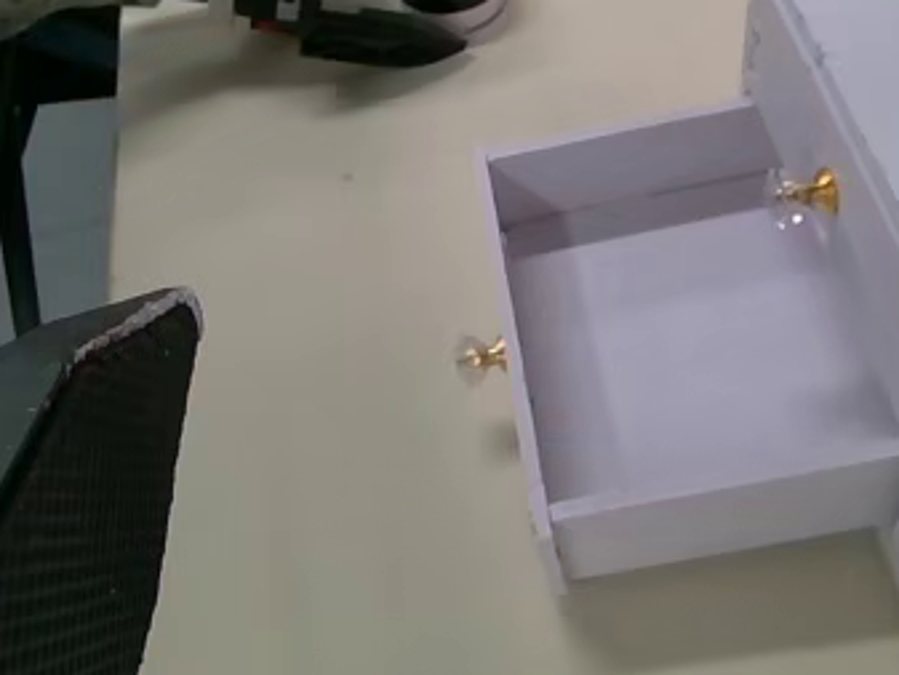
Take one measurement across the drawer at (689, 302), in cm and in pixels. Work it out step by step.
Actual size ≈ 14.7 cm
Edges: (656, 121), (735, 548)
Size in the image = √((735 − 656)² + (548 − 121)²) = 434 px
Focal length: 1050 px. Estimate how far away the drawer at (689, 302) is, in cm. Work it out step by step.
Depth = focal length × actual size / size in the image = 1050 × 14.7 / 434 = 35.6 cm
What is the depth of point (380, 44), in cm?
49.2
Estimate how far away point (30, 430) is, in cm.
6.7
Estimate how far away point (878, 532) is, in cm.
33.5
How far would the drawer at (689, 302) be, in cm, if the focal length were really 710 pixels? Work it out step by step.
Depth = focal length × actual size / size in the image = 710 × 14.7 / 434 = 24.0 cm
